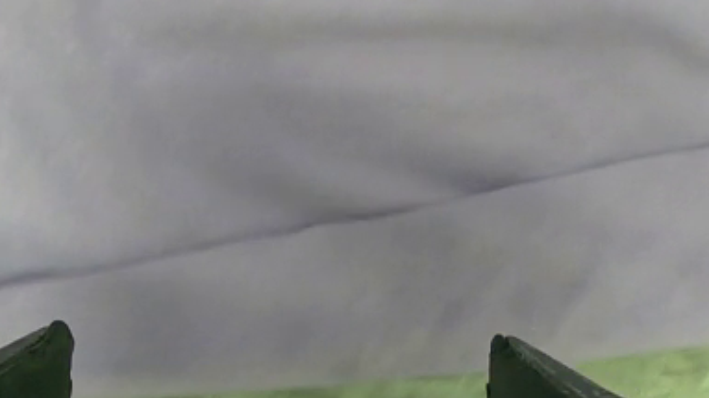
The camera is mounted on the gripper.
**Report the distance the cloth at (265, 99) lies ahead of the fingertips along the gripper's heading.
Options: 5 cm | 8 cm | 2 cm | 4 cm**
8 cm

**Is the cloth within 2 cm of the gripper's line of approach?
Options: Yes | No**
Yes

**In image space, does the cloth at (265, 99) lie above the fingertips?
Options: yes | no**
yes

